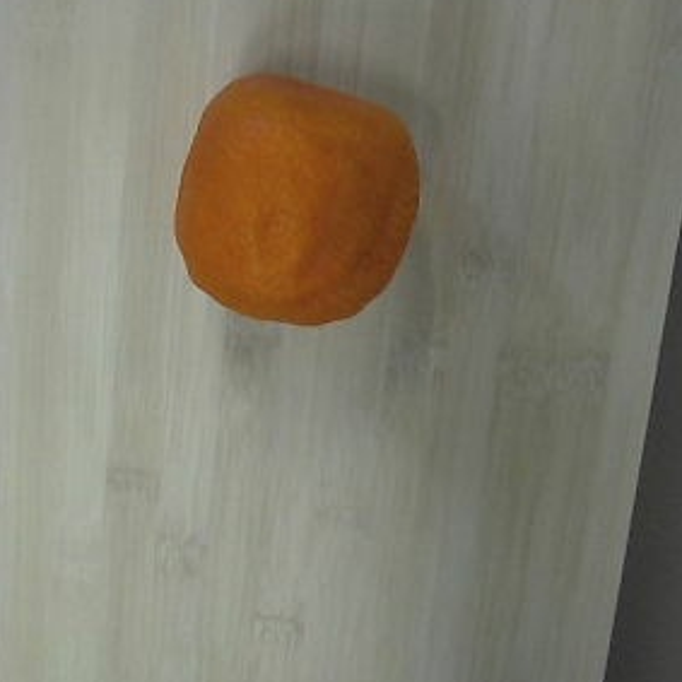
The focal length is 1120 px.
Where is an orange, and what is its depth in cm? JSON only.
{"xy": [297, 196], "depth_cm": 31.1}
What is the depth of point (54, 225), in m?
0.39
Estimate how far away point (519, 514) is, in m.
0.41
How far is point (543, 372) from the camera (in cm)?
39.7
